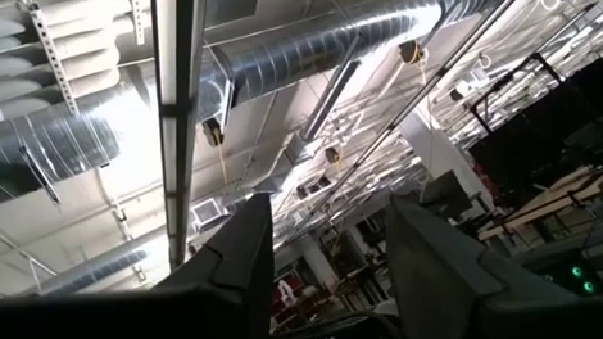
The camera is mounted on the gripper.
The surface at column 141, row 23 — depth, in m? 2.165 metres.
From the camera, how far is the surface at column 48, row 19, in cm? 157.3 centimetres.
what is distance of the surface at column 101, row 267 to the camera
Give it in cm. 395.7 centimetres.
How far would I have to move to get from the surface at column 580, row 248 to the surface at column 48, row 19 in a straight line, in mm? 3825 millimetres.
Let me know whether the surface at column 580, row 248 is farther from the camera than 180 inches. No.
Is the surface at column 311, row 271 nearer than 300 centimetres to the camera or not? No.
